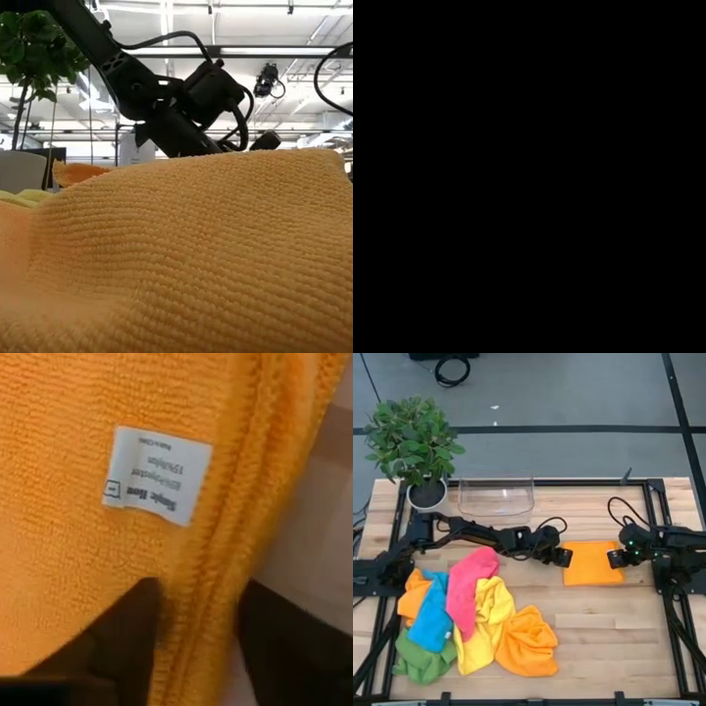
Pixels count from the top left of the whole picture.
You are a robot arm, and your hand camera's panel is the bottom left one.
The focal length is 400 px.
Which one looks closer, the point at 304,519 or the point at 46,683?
the point at 46,683

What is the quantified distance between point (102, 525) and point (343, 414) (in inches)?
2.70

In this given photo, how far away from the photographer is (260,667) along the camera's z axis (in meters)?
0.089

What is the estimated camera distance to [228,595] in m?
0.101

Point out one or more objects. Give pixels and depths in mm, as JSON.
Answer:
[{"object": "small white label", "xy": [158, 474], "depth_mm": 102}]

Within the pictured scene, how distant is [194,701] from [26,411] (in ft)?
0.313

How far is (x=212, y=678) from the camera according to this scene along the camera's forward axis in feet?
0.349

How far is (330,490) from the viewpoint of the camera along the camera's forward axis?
0.100 metres

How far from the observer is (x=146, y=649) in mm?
82

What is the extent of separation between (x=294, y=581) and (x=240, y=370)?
5.5 centimetres

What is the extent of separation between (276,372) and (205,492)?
3.2 cm

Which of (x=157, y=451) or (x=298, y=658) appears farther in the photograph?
(x=157, y=451)

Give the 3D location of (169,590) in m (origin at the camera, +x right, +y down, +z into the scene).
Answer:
(-0.002, 0.016, 0.103)

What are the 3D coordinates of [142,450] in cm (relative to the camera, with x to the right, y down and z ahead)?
(-0.9, -2.1, 10.3)

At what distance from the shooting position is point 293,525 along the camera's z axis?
10.4cm

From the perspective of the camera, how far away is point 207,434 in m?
0.096

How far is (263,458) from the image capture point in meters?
0.094

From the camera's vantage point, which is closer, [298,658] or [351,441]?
[298,658]
